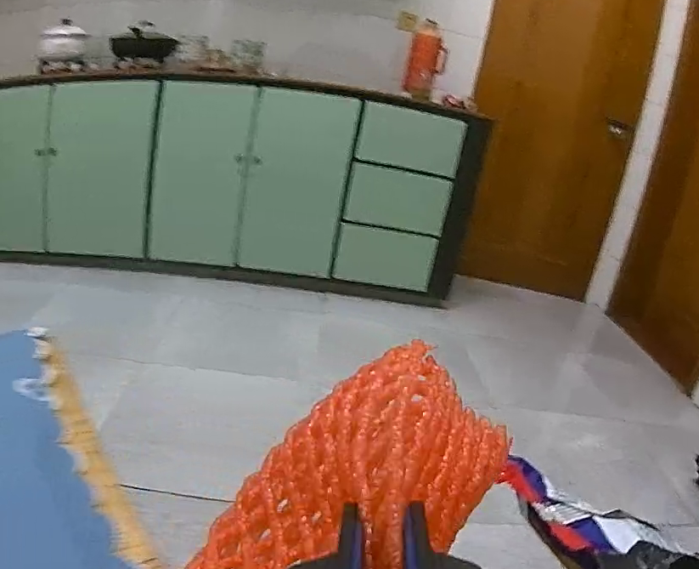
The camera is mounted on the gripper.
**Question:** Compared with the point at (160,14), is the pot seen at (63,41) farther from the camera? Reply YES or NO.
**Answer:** NO

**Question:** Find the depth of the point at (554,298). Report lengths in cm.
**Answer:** 265.6 centimeters

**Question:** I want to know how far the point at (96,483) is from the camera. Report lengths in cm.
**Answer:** 27.0 centimeters

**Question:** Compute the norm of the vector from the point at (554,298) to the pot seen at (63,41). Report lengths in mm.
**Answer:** 2714 millimeters

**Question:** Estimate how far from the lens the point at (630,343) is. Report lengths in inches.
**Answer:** 87.6 inches

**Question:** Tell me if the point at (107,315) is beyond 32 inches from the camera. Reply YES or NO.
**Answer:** YES

